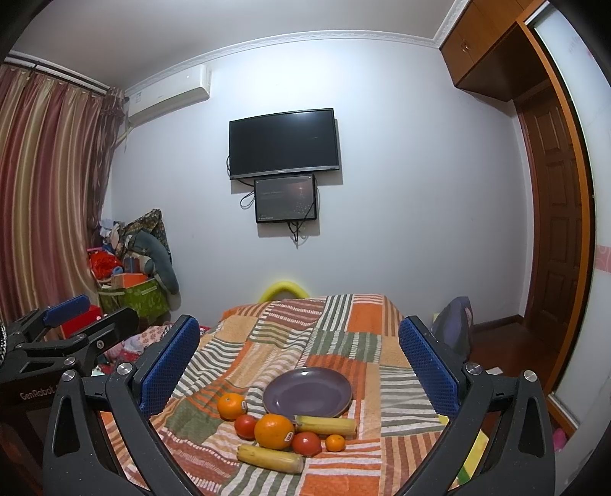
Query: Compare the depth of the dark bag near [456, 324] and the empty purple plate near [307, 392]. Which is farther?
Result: dark bag
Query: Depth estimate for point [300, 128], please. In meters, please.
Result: 1.380
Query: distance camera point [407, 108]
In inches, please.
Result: 52.3
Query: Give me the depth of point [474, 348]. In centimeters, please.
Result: 127.8
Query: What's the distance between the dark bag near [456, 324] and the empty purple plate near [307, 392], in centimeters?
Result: 126.7
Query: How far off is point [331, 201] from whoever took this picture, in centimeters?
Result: 149.0
